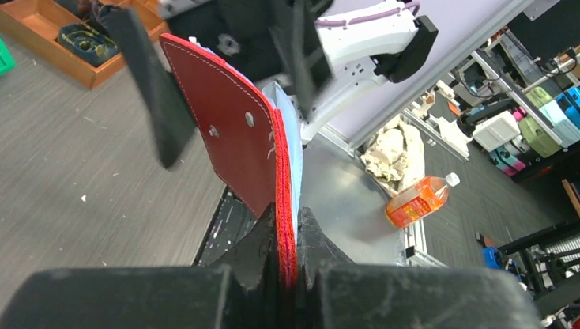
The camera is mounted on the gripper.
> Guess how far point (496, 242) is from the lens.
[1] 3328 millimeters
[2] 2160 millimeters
1
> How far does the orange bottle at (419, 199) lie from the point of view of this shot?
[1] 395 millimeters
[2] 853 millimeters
2
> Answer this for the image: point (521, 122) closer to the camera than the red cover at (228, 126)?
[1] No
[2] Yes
1
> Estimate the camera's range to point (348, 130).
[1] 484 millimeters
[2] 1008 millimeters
2
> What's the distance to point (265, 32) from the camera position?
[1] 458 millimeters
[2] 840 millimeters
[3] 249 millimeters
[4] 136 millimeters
3
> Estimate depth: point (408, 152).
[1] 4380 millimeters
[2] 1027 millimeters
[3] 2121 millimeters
2
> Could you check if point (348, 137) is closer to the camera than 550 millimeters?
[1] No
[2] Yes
1
